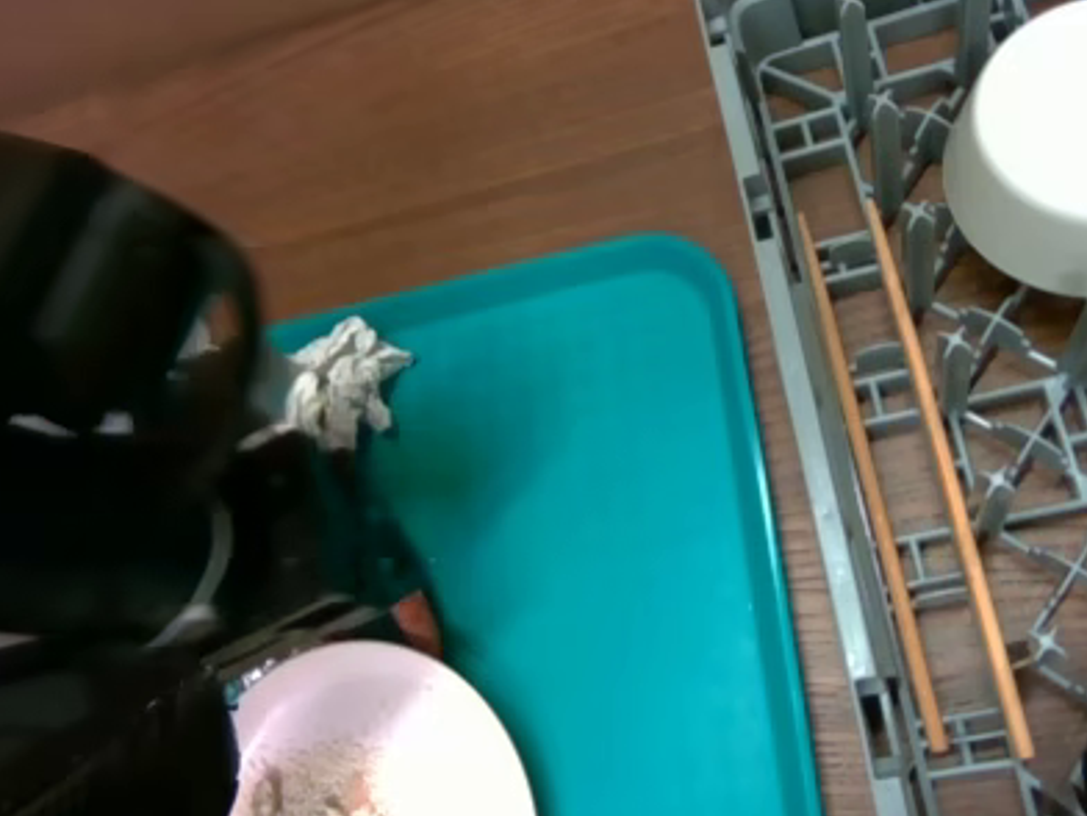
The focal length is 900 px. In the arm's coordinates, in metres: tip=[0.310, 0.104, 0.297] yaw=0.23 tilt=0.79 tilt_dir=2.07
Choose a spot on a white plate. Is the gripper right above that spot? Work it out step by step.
White plate: at (384, 803)
Going straight down, the gripper lands at: (845, 698)
Offset right in the picture ≈ -0.207 m
Offset up in the picture ≈ -0.048 m
Picture right, in the arm's axes = (cos(yaw), sin(yaw)) = (cos(0.23), sin(0.23)) = (0.974, 0.228)
Picture up, in the arm's axes = (-sin(yaw), cos(yaw)) = (-0.228, 0.974)
Move = offset right × picture right + offset up × picture up = -0.207 × (0.974, 0.228) + (-0.048) × (-0.228, 0.974) = (-0.191, -0.094) m
Target = tip + move = (0.310, 0.104) + (-0.191, -0.094) = (0.119, 0.010) m
Length of the move = √((-0.191)² + (-0.094)²) = 0.213 m
Lined up (within 0.02 m)? 0.213 ≥ 0.02, so no
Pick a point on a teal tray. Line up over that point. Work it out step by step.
Teal tray: at (569, 459)
Going straight down, the gripper lands at: (845, 698)
Offset right in the picture ≈ -0.128 m
Offset up in the picture ≈ 0.109 m
Picture right, in the arm's axes = (cos(yaw), sin(yaw)) = (cos(0.23), sin(0.23)) = (0.974, 0.228)
Picture up, in the arm's axes = (-sin(yaw), cos(yaw)) = (-0.228, 0.974)
Move = offset right × picture right + offset up × picture up = -0.128 × (0.974, 0.228) + 0.109 × (-0.228, 0.974) = (-0.150, 0.077) m
Target = tip + move = (0.310, 0.104) + (-0.150, 0.077) = (0.160, 0.181) m
Length of the move = √((-0.150)² + 0.077²) = 0.169 m
Already lined up (within 0.02 m)? 0.169 ≥ 0.02, so no
